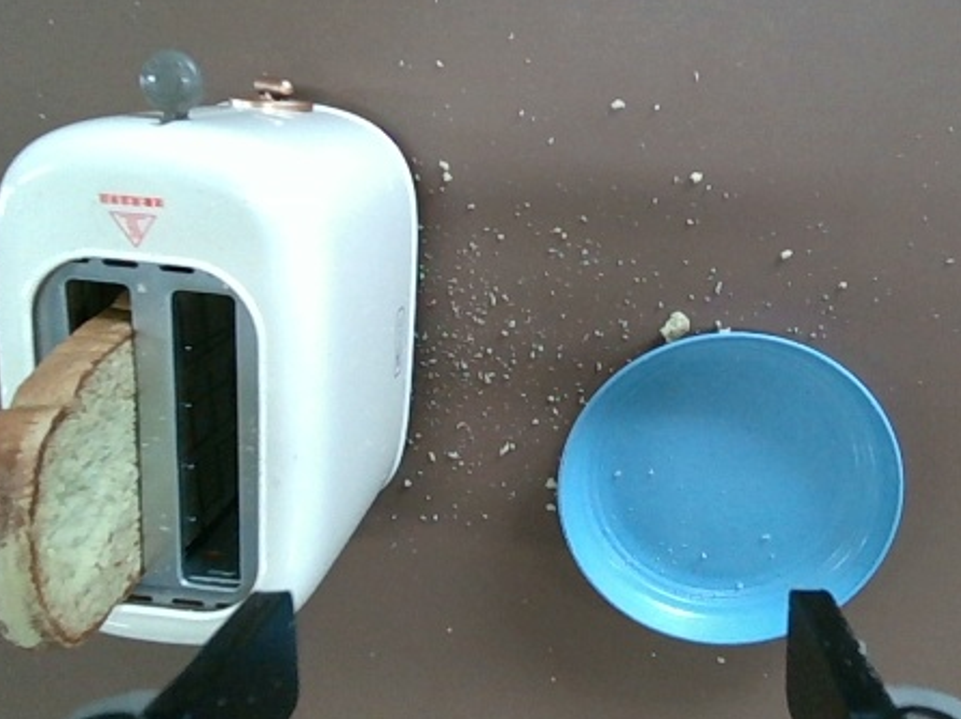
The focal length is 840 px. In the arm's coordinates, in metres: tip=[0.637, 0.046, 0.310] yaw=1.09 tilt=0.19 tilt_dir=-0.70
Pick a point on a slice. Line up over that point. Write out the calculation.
Slice: at (57, 461)
Spot straight below the gripper: (602, 252)
Offset right in the image ≈ -0.175 m
Offset up in the image ≈ -0.021 m
Image right, in the arm's axes = (cos(yaw), sin(yaw)) = (cos(1.09), sin(1.09)) = (0.462, 0.887)
Image up, in the arm's axes = (-sin(yaw), cos(yaw)) = (-0.887, 0.462)
Move = offset right · image right + offset up · image up = -0.175 · (0.462, 0.887) + (-0.021) · (-0.887, 0.462) = (-0.062, -0.165) m
Goal = tip + move = (0.637, 0.046) + (-0.062, -0.165) = (0.575, -0.119) m
Length of the move = √((-0.062)² + (-0.165)²) = 0.176 m
Already lined up (within 0.02 m)? 0.176 ≥ 0.02, so no
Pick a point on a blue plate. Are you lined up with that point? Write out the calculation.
Blue plate: at (731, 478)
Spot straight below the gripper: (602, 252)
Offset right in the image ≈ 0.073 m
Offset up in the image ≈ -0.137 m
Image right, in the arm's axes = (cos(yaw), sin(yaw)) = (cos(1.09), sin(1.09)) = (0.462, 0.887)
Image up, in the arm's axes = (-sin(yaw), cos(yaw)) = (-0.887, 0.462)
Move = offset right · image right + offset up · image up = 0.073 · (0.462, 0.887) + (-0.137) · (-0.887, 0.462) = (0.155, 0.001) m
Goal = tip + move = (0.637, 0.046) + (0.155, 0.001) = (0.792, 0.047) m
Length of the move = √(0.155² + 0.001²) = 0.155 m
Lined up (within 0.02 m)? 0.155 ≥ 0.02, so no
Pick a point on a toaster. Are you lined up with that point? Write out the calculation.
Toaster: at (253, 224)
Spot straight below the gripper: (602, 252)
Offset right in the image ≈ -0.121 m
Offset up in the image ≈ 0.048 m
Image right, in the arm's axes = (cos(yaw), sin(yaw)) = (cos(1.09), sin(1.09)) = (0.462, 0.887)
Image up, in the arm's axes = (-sin(yaw), cos(yaw)) = (-0.887, 0.462)
Move = offset right · image right + offset up · image up = -0.121 · (0.462, 0.887) + 0.048 · (-0.887, 0.462) = (-0.098, -0.085) m
Goal = tip + move = (0.637, 0.046) + (-0.098, -0.085) = (0.539, -0.039) m
Length of the move = √((-0.098)² + (-0.085)²) = 0.130 m
Lined up (within 0.02 m)? 0.130 ≥ 0.02, so no
